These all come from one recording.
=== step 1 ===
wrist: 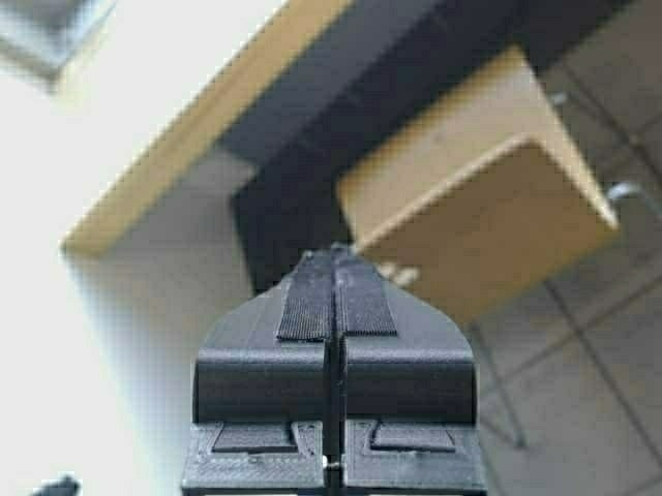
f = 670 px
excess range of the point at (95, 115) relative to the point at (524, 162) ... 2.2 ft.
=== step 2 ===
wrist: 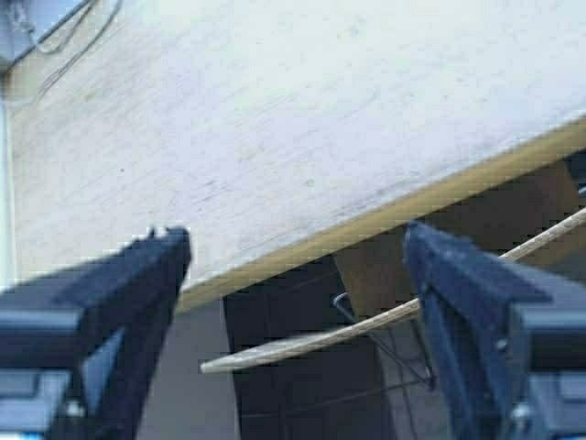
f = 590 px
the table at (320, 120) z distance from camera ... 2.1 ft.
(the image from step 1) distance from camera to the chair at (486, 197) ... 2.0 ft.
